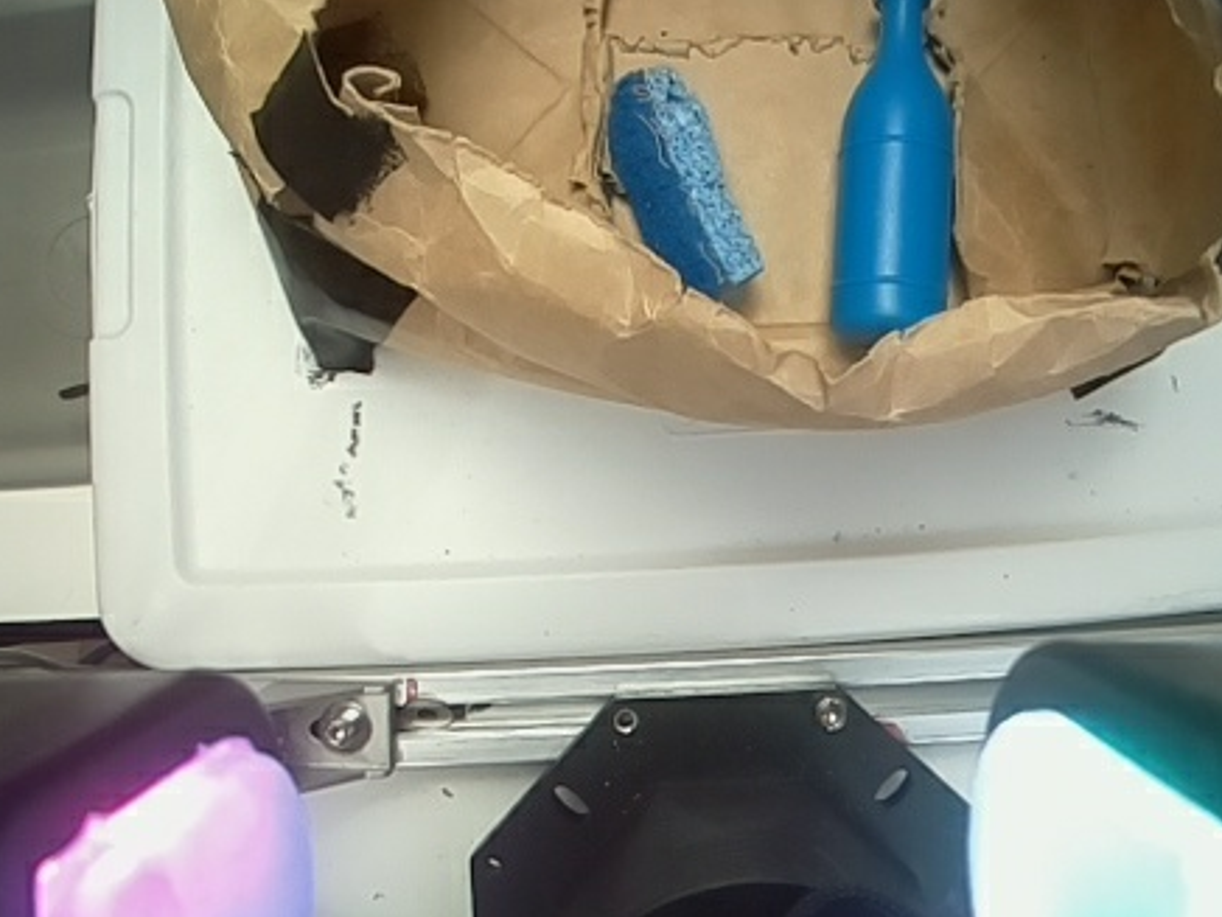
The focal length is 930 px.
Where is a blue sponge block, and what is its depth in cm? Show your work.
Location: (662, 138)
Edges: (630, 201), (720, 167)
Size in the image = sqrt((720 - 630)^2 + (201 - 167)^2) = 96 px
Physical size: about 2.7 cm
Distance = focal length * physical size / size in the image = 930 * 2.7 / 96 = 26.2 cm
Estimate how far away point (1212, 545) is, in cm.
27.0
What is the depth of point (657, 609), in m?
0.28
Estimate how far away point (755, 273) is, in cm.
25.9
